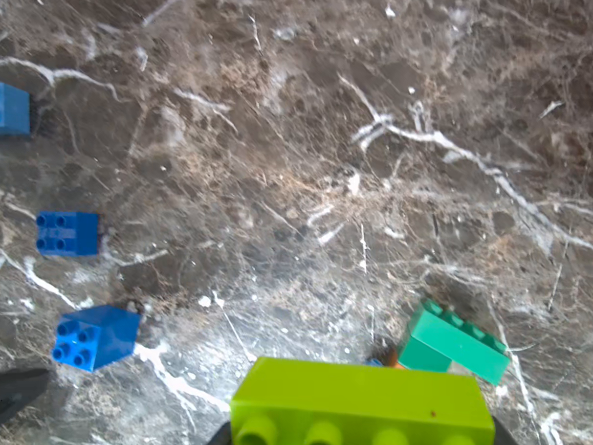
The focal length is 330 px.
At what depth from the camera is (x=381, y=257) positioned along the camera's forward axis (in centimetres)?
24.4

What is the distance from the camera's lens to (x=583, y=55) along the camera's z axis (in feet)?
0.69

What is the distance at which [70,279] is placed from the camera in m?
0.31

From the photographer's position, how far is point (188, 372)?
0.28 metres

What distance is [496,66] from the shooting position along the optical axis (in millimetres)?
227

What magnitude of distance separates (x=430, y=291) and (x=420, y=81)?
5.82 inches

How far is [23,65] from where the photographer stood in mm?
332

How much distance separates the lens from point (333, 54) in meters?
0.26

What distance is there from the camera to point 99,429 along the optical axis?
0.30 m

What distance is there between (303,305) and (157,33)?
0.23m

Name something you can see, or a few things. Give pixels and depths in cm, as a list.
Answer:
- lime green brick (359, 395): 7.9 cm
- dark green brick (455, 346): 19.6 cm

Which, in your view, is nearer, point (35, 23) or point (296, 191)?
point (296, 191)

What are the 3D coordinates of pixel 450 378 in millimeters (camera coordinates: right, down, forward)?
(42, 40, 82)

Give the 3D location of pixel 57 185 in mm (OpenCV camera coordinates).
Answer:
(-193, -26, 319)

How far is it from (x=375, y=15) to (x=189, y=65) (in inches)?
5.93

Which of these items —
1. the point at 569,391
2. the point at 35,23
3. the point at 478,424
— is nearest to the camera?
the point at 478,424

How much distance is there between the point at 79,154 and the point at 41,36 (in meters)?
0.10

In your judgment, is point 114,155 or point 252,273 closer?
point 252,273
